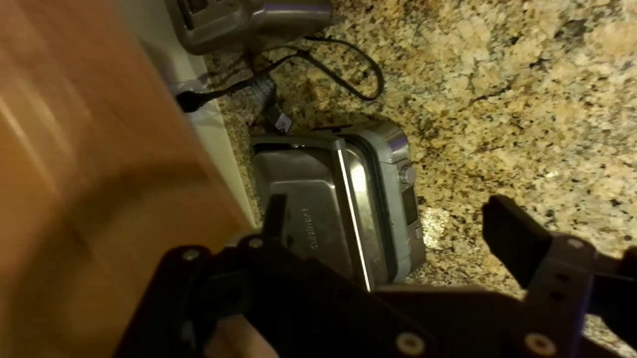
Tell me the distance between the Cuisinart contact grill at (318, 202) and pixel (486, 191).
Approximately 27.9 cm.
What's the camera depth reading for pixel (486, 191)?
Approximately 60.5 cm.
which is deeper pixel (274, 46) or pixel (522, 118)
Pixel (274, 46).
